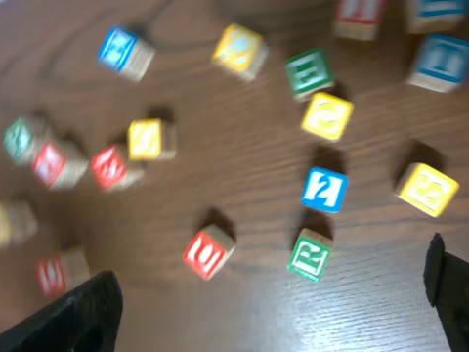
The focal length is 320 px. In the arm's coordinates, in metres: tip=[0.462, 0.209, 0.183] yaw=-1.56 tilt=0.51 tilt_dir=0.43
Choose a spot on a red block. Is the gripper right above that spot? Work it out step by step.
Red block: at (208, 251)
Going straight down, the gripper lands at: (315, 221)
Error right in the picture ≈ -0.087 m
Error up in the picture ≈ -0.025 m
Picture right, in the arm's axes = (cos(yaw), sin(yaw)) = (cos(-1.56), sin(-1.56)) = (0.011, -1.000)
Picture up, in the arm's axes = (-sin(yaw), cos(yaw)) = (1.000, 0.011)
Move = error right · picture right + error up · picture up = -0.087 · (0.011, -1.000) + (-0.025) · (1.000, 0.011) = (-0.026, 0.087) m
New position = tip + move = (0.462, 0.209) + (-0.026, 0.087) = (0.436, 0.296) m
Distance to move = √((-0.026)² + 0.087²) = 0.091 m
Lined up (within 0.02 m)? 0.091 ≥ 0.02, so no
